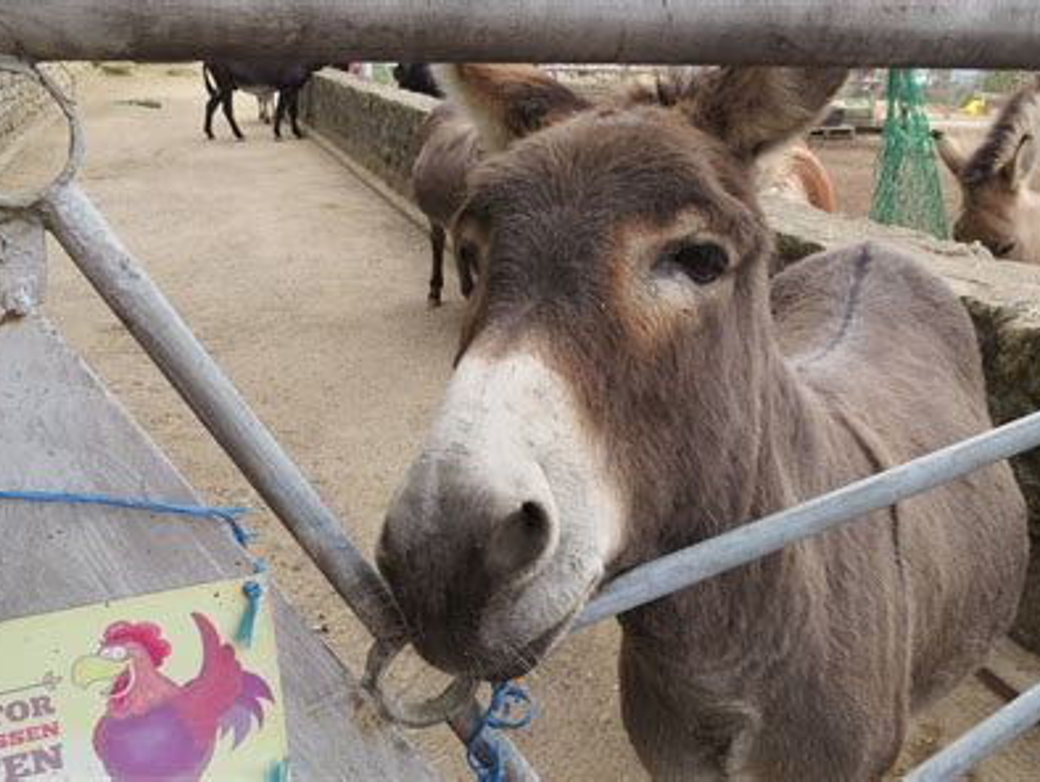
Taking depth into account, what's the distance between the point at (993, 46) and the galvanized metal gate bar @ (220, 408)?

Around 633 mm.

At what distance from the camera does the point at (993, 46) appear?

Around 1004 mm.

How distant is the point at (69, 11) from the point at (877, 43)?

Around 557 mm.

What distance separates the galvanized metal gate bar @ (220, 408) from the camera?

Around 920 mm.

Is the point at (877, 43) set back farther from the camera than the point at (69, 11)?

Yes.

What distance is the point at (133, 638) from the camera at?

Around 905 mm.

